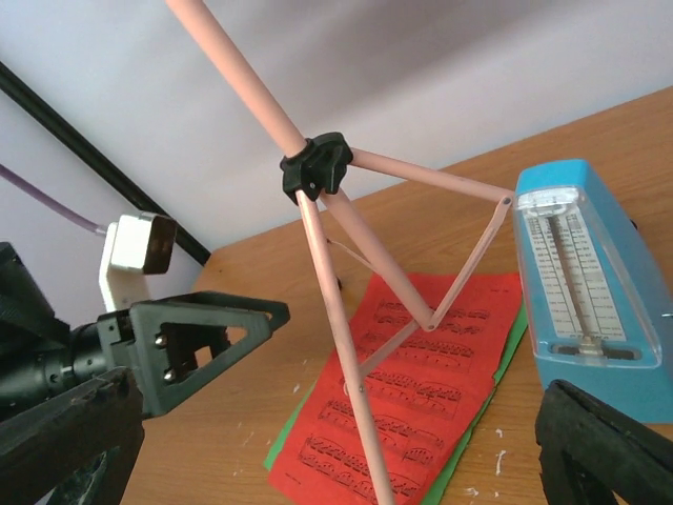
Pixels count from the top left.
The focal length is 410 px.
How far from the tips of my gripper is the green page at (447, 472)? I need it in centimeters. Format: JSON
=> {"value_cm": 31.5}
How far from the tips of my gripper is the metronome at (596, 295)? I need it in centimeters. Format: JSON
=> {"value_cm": 22.5}
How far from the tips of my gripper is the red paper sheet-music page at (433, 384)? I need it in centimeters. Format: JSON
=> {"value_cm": 35.3}
